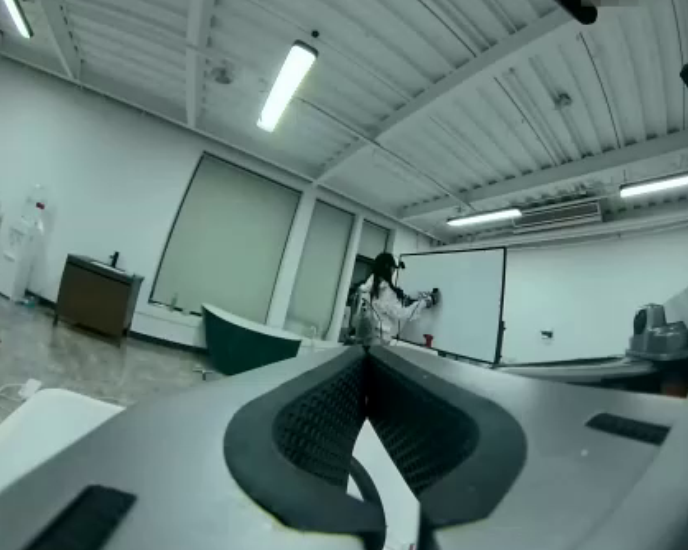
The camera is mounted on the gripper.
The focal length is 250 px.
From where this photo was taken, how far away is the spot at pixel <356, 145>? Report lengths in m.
4.02 meters

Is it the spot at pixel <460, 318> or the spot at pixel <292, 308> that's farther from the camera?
the spot at pixel <292, 308>

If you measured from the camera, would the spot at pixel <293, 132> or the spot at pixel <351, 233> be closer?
the spot at pixel <293, 132>

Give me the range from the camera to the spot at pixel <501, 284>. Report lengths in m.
2.48 meters

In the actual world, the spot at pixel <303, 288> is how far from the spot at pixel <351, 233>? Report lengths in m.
1.81 meters

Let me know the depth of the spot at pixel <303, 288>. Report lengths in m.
5.44 meters

